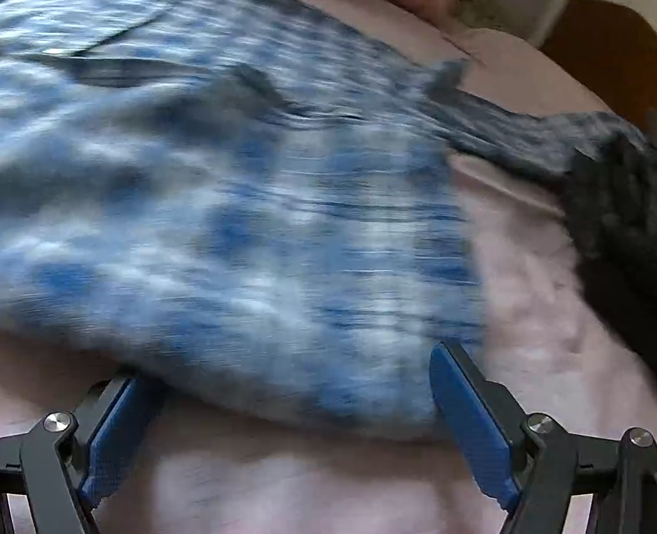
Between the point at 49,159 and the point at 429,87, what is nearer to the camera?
the point at 49,159

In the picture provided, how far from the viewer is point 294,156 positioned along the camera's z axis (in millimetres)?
185

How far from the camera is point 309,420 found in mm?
109

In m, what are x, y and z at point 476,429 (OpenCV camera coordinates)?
(0.036, 0.039, 0.083)

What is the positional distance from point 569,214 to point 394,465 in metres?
0.26

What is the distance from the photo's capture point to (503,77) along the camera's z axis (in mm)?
603

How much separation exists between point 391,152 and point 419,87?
23.4cm

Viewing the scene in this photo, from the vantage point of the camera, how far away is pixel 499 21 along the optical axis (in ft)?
3.52

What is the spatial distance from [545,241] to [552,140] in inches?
9.45

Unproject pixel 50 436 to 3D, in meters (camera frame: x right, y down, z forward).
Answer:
(-0.057, 0.037, 0.060)

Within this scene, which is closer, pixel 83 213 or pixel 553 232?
pixel 83 213

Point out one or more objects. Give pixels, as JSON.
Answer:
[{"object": "blue tie-dye garment", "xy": [125, 167]}]

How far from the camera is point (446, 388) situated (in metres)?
0.10

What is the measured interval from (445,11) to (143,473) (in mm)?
971

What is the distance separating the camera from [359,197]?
0.552ft

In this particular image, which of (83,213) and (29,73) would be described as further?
(29,73)

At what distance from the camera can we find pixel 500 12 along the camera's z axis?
3.511 ft

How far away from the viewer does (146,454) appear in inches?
3.68
